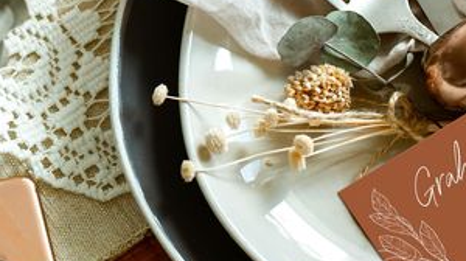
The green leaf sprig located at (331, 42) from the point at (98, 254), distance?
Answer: 141 millimeters
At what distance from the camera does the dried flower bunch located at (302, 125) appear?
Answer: 784 millimeters
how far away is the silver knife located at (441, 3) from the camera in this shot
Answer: 797 millimeters
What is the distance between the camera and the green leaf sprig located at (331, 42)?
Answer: 781 millimeters
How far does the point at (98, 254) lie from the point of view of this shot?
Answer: 805 millimeters
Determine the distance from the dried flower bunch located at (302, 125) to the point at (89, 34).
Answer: 119 millimeters
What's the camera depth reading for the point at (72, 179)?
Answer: 814 millimeters
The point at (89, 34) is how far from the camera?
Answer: 838 millimeters
